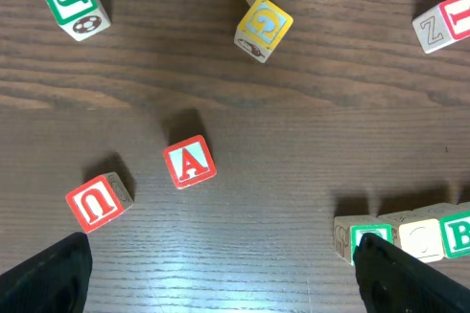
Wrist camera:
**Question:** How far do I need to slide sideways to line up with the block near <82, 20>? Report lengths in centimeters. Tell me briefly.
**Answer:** For the block near <82, 20>: 9.8 centimetres to the left.

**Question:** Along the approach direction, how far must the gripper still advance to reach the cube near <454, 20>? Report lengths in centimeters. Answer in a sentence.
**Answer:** The cube near <454, 20> is 17.0 centimetres ahead.

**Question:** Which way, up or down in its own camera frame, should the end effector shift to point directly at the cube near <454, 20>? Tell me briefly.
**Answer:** Needs to go up.

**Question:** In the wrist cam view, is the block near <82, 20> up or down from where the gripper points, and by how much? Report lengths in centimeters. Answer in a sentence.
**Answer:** Shift 5.3 centimetres up to line up.

